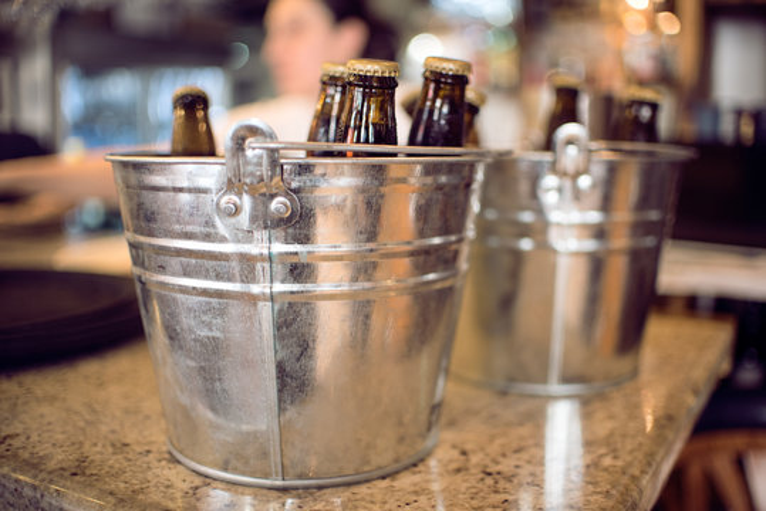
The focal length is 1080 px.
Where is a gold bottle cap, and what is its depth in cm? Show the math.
Location: (373, 67)
Edge pixels: (346, 66), (398, 70)
Apparent span = √((398 - 346)² + (70 - 66)²) = 52 px
True span ≈ 3.1 cm
Depth = focal length · true span / apparent span = 1080 · 3.1 / 52 = 64.4 cm
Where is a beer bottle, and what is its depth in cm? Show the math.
Location: (370, 102)
Edge pixels: (363, 155), (374, 60)
Apparent span = √((374 - 363)² + (155 - 60)²) = 96 px
True span ≈ 5.9 cm
Depth = focal length · true span / apparent span = 1080 · 5.9 / 96 = 66.4 cm
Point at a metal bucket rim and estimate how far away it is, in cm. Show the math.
Location: (614, 152)
Edge pixels: (493, 155), (695, 151)
Apparent span = √((695 - 493)² + (155 - 151)²) = 202 px
True span ≈ 15.4 cm
Depth = focal length · true span / apparent span = 1080 · 15.4 / 202 = 82.3 cm
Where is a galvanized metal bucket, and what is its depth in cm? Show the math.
Location: (299, 303)
Edge pixels: (290, 144), (310, 484)
Apparent span = √((310 - 290)² + (484 - 144)²) = 341 px
True span ≈ 20.3 cm
Depth = focal length · true span / apparent span = 1080 · 20.3 / 341 = 64.3 cm
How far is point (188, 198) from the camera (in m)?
0.621
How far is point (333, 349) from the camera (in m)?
0.638
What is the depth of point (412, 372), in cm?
67.5
